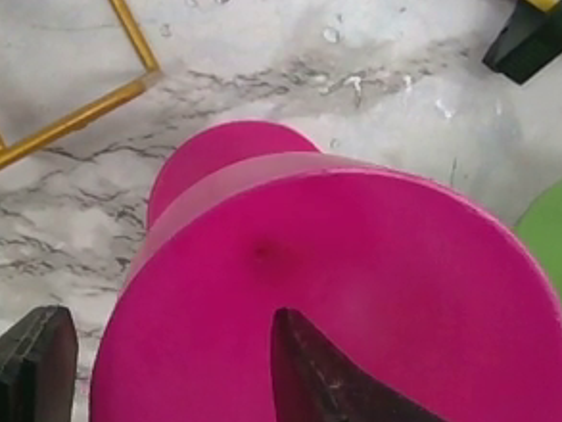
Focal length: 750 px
Q1. Need depth of pixel (317, 403) from the camera.
A1. 0.094 m.

Q2. i need the depth for pixel (198, 16)
A2. 0.272 m.

Q3. Need depth of pixel (355, 396) from the camera.
A3. 0.097 m.

Q4. how much deeper in the frame is pixel (94, 37) than pixel (290, 375)
A4. 0.151 m.

Q5. Pixel (317, 256) and pixel (522, 229): which of them is farther from the lens?
A5. Pixel (522, 229).

Q6. how far is pixel (94, 37) from pixel (355, 396) in real life
A6. 0.206 m.

